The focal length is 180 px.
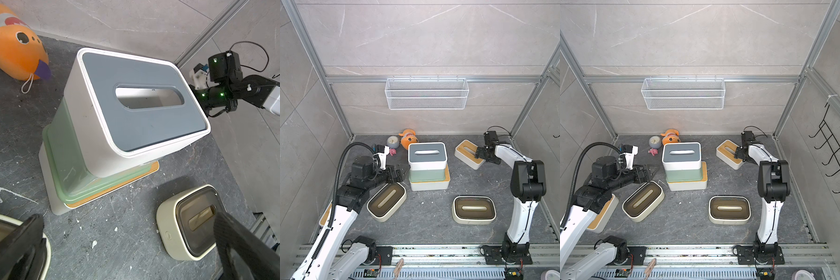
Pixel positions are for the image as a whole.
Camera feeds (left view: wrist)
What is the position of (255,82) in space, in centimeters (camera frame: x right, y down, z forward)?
(24.8, -11.7, 38.9)

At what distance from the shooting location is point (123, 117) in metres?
0.172

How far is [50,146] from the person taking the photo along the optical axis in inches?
10.57

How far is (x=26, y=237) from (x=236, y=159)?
860 millimetres

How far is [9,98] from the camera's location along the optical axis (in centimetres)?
35.1

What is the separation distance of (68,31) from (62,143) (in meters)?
0.458

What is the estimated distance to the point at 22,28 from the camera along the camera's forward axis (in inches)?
12.52

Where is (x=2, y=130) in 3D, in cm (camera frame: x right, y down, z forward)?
(-26.5, -1.8, 32.2)

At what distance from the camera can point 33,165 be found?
0.332 meters

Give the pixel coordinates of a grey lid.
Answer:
[140, 103]

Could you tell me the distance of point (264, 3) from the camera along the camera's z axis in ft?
2.119

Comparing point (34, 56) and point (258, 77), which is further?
point (258, 77)

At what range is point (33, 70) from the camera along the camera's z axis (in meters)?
0.338

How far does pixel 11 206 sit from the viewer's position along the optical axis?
291 millimetres

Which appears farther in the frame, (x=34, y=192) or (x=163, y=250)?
(x=163, y=250)

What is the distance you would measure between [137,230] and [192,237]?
0.120m

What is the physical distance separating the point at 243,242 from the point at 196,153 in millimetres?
606

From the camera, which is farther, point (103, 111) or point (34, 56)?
point (34, 56)
